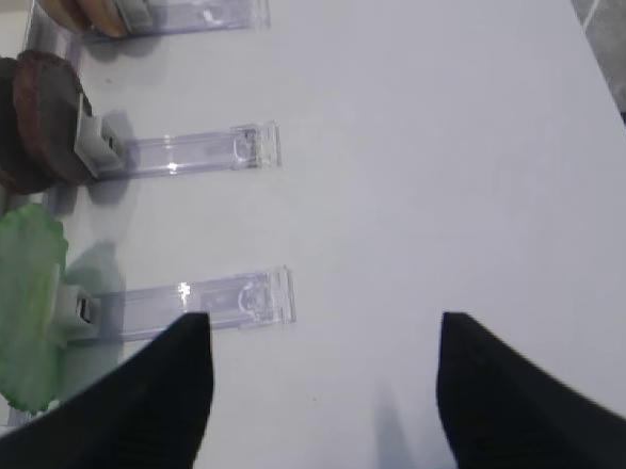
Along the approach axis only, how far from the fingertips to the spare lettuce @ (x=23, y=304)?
Approximately 5.6 inches
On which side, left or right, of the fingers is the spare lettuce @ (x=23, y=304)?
Left
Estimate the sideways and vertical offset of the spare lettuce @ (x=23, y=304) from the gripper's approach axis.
Left: 6.3 inches; down: 2.6 inches
